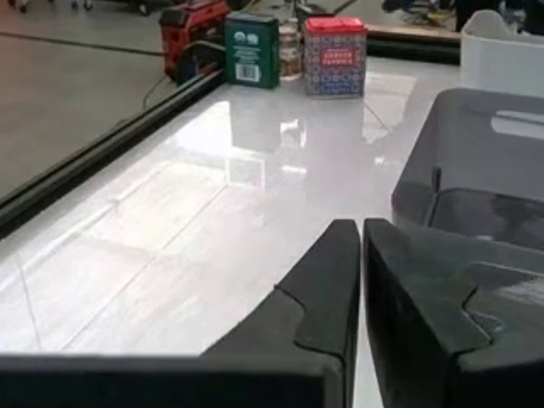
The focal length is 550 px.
Q: In the camera's frame, what displacement brings the green box @ (250, 36) to where the jar @ (289, 31) is? Give left/right, up/down and forward/back. In mm, please. Positive means right and down and forward.
A: [43, -11, 27]
Q: Is the green box @ (250, 36) too wide relative to a 99 mm gripper opening?
A: No
